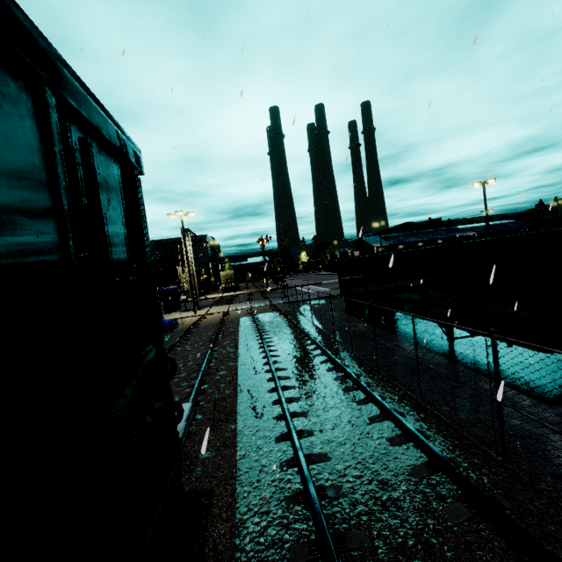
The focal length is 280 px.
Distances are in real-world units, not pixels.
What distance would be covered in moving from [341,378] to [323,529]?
4840 mm

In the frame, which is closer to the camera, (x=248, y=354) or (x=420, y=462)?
(x=420, y=462)

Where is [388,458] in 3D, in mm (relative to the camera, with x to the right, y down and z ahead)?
(1812, 2996, 4734)

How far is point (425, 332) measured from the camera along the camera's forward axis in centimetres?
1326

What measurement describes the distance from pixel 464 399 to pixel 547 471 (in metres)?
2.94

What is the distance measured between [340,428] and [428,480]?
1.85 m

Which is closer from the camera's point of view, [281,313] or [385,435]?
[385,435]

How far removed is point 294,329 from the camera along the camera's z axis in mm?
15055

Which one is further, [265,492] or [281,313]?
[281,313]

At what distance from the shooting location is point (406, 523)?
3.58 metres

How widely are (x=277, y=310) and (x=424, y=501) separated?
60.7 ft

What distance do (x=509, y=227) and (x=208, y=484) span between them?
297 feet

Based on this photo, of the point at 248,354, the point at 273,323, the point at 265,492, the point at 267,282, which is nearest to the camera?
the point at 265,492

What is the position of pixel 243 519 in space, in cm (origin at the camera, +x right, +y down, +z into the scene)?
(-54, 343, 404)

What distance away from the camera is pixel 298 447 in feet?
16.3

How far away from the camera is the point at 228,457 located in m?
5.45

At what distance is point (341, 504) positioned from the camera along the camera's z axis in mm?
3975

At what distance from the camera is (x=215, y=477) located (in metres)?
4.90

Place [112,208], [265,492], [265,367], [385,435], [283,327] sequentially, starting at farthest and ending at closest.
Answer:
[283,327] → [265,367] → [385,435] → [265,492] → [112,208]

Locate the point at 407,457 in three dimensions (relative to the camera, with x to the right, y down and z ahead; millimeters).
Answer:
(2113, 2952, 4711)

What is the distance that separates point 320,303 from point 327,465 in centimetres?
2265

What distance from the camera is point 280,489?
14.4 feet

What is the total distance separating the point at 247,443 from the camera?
5.82 metres
